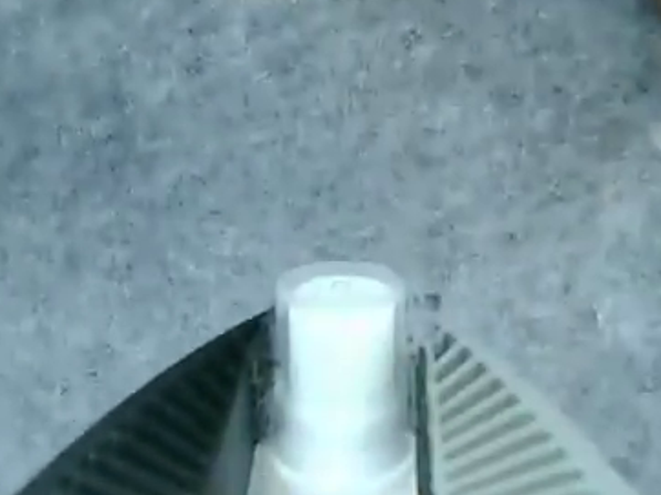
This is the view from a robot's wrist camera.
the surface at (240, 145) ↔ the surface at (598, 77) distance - 80 millimetres.
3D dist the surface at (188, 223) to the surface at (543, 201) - 81 millimetres.
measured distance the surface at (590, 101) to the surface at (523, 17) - 23 millimetres.
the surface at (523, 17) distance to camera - 177 millimetres.
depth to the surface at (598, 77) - 178 millimetres.
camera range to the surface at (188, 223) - 194 millimetres.
